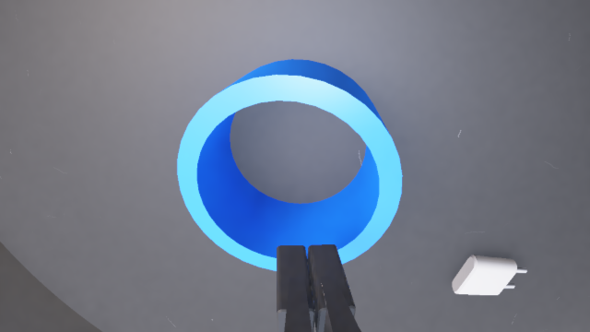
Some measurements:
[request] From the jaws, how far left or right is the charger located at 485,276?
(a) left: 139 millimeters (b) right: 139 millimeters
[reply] (b)
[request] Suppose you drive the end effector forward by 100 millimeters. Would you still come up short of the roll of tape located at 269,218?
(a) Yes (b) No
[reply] (b)
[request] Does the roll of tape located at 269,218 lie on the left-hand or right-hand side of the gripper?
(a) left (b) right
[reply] (a)
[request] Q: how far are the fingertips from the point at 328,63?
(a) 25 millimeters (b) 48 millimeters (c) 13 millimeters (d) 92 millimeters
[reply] (d)
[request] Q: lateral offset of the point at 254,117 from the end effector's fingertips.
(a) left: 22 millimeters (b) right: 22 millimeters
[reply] (a)
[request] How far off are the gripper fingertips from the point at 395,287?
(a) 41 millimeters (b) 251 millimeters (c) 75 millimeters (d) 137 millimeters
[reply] (d)
